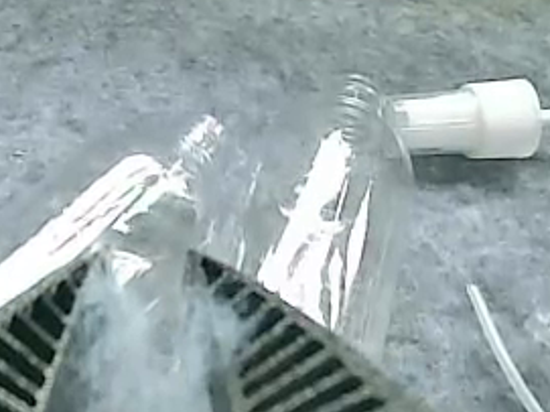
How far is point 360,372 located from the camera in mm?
107

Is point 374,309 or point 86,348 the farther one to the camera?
point 374,309

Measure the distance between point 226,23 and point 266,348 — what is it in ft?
0.666

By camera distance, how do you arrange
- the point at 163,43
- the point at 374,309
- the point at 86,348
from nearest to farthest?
the point at 86,348, the point at 374,309, the point at 163,43

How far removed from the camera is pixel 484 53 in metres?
0.314

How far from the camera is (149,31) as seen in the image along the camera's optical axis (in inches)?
11.53

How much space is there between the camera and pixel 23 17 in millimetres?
287

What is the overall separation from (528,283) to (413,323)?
3.7cm

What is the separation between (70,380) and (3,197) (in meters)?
0.140

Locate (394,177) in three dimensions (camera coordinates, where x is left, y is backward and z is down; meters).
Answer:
(-0.034, -0.272, -0.008)

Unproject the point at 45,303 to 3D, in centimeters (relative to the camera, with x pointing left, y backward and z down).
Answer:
(3.0, -11.7, 1.3)

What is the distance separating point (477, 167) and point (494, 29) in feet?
0.221

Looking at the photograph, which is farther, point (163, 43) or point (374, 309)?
point (163, 43)

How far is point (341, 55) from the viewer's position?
11.84 inches

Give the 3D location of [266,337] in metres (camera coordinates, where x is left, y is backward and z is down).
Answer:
(0.001, -0.115, 0.016)

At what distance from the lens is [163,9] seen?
301 millimetres

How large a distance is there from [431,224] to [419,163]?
0.074 feet

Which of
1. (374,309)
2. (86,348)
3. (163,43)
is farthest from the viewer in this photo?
(163,43)

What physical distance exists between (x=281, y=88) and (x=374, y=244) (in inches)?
2.40

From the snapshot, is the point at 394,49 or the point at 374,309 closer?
the point at 374,309

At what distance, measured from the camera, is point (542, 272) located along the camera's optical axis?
259 millimetres

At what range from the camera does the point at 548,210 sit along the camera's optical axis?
27.5 cm

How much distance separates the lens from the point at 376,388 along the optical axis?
0.343 ft
